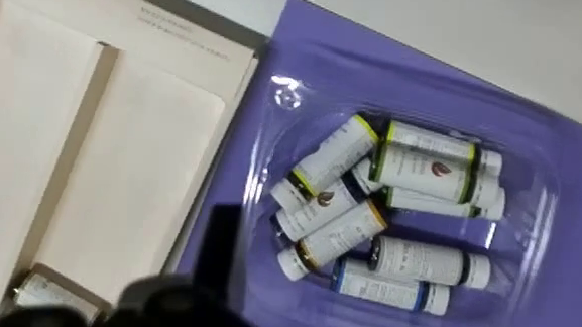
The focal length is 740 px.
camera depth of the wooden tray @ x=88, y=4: 466 mm
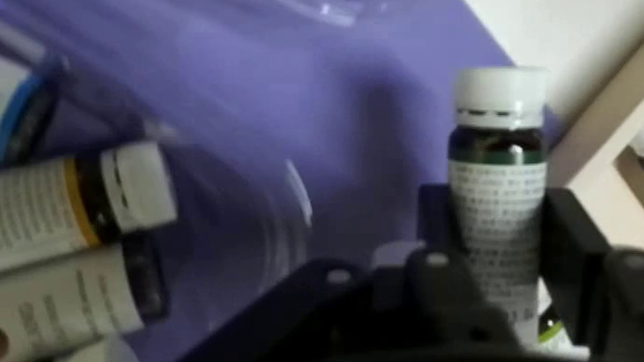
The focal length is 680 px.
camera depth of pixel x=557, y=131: 220 mm
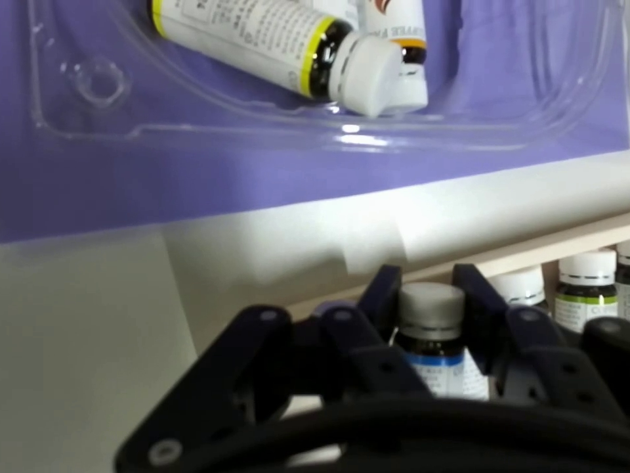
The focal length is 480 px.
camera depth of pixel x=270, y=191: 184 mm
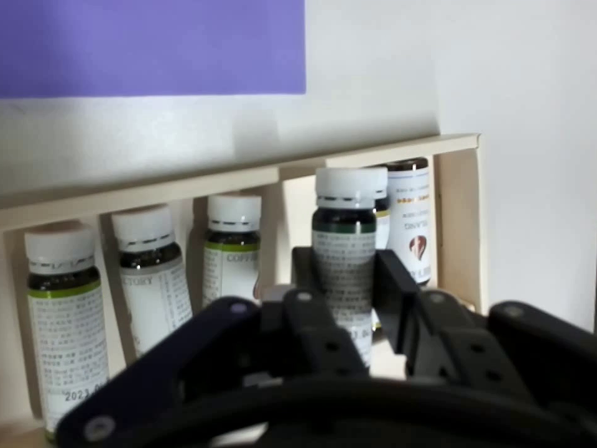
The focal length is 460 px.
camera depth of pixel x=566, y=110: 309 mm
